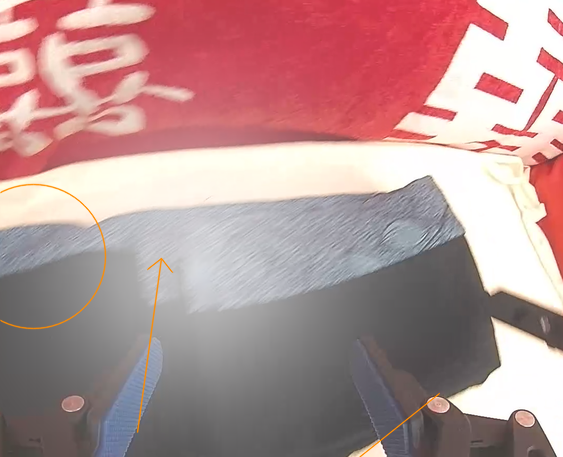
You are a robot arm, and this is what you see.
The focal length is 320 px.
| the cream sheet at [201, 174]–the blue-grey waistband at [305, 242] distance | 10.2 centimetres. |
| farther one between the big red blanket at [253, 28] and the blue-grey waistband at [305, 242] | The blue-grey waistband. |
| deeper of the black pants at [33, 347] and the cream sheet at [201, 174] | The cream sheet. |
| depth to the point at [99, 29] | 13.7 centimetres. |
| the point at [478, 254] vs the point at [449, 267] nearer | The point at [449, 267]. |
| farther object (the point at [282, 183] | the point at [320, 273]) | The point at [282, 183]. |
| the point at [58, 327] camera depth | 16.4 centimetres. |
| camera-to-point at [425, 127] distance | 28.3 centimetres. |
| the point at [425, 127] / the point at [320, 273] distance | 19.0 centimetres. |
